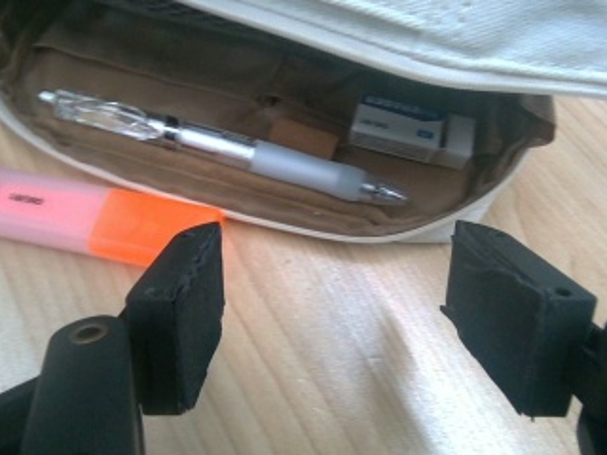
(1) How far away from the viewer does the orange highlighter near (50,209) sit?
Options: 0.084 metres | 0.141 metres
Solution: 0.141 metres
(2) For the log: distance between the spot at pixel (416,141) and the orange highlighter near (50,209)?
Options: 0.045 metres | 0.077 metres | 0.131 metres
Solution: 0.131 metres
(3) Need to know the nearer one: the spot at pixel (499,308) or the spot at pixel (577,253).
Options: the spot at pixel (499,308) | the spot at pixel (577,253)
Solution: the spot at pixel (499,308)
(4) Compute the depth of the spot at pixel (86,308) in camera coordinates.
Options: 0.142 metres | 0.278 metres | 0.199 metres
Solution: 0.142 metres
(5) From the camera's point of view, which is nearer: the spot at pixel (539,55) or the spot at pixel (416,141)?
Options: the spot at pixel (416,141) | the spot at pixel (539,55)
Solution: the spot at pixel (539,55)
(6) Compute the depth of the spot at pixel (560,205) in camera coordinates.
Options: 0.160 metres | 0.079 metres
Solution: 0.160 metres
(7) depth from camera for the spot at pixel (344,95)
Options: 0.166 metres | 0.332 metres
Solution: 0.166 metres
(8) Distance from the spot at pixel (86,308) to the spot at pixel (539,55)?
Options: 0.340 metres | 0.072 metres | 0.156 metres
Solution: 0.156 metres
